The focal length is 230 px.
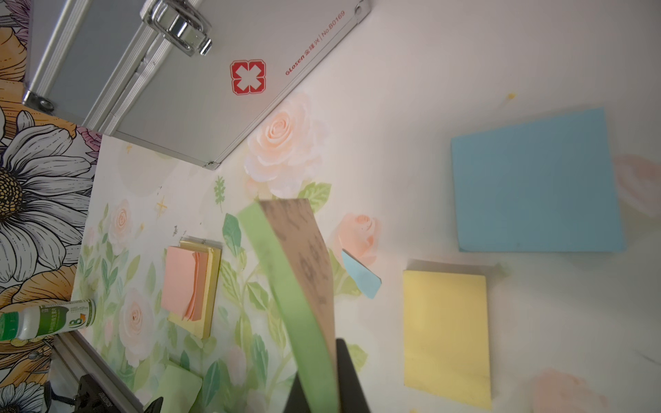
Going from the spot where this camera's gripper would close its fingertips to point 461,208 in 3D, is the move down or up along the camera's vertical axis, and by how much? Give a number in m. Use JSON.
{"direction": "up", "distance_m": 0.056}

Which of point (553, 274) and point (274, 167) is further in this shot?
point (274, 167)

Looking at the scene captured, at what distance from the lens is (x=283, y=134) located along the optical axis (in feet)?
0.880

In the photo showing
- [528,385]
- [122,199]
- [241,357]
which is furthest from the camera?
[122,199]

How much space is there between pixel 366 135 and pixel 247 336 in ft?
0.781

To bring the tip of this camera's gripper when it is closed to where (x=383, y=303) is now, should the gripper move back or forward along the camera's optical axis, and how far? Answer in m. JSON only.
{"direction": "forward", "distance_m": 0.098}

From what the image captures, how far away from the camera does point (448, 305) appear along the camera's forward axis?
163 millimetres

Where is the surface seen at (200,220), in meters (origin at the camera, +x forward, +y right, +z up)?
(0.324, -0.174, -0.006)

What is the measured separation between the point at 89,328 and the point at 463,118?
70.2 centimetres

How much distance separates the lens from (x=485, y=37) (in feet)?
0.585

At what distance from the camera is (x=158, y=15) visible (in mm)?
162

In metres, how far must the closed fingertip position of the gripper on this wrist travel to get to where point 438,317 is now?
0.108

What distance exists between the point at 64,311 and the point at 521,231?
0.681 meters

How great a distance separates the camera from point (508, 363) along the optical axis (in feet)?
0.496

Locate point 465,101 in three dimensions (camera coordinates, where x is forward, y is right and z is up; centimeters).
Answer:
(18.0, 11.0, 8.3)

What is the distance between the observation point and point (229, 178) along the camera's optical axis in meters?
0.305

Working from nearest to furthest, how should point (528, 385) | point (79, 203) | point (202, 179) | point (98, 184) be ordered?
point (528, 385)
point (202, 179)
point (98, 184)
point (79, 203)

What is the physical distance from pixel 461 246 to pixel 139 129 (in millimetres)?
303

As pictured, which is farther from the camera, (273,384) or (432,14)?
(273,384)

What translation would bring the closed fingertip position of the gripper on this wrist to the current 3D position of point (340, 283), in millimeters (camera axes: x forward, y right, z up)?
(118, 14, -8)

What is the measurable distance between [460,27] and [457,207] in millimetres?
141

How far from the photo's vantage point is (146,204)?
0.405m

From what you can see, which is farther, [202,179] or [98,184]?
[98,184]

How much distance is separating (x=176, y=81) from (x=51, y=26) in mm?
72

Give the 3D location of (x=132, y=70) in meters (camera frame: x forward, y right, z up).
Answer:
(0.185, -0.154, 0.109)

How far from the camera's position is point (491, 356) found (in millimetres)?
156

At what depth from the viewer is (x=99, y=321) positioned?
0.444m
